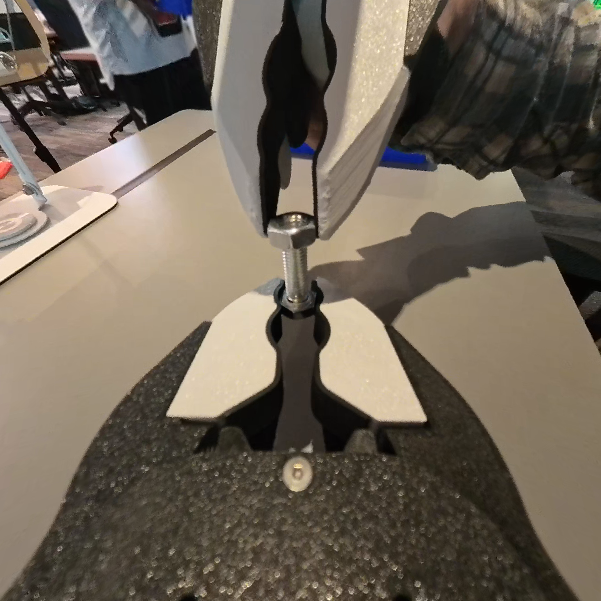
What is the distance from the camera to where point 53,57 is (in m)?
3.689

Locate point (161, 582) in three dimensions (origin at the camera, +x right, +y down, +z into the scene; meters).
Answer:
(-0.020, 0.042, 0.037)

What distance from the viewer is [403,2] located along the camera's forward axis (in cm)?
7.8

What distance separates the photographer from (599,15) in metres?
0.161

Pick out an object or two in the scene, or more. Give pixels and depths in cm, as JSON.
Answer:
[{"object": "thin silver nut", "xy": [298, 301], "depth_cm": 11.1}, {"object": "silver bolt", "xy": [294, 269], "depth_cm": 10.0}, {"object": "white board", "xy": [65, 211], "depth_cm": 35.9}, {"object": "person", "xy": [136, 48], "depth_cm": 113.0}, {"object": "beige table", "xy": [130, 309], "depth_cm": 24.7}]

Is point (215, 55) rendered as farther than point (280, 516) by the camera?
Yes

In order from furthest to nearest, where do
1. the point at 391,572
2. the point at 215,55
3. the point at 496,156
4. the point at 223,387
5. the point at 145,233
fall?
the point at 145,233
the point at 496,156
the point at 215,55
the point at 223,387
the point at 391,572

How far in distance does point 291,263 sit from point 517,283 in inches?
10.67

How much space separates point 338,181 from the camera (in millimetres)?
84

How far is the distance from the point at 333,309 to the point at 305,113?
106 millimetres

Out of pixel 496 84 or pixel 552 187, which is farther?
pixel 552 187

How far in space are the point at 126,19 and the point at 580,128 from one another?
1.636 m

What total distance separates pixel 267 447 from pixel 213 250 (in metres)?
0.222

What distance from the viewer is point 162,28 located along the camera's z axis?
1.150m

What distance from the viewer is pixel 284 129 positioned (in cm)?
10.3

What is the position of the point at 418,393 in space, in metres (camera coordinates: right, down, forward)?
(0.033, 0.026, 0.070)

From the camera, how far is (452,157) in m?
0.204

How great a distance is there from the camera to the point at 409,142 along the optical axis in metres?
0.185
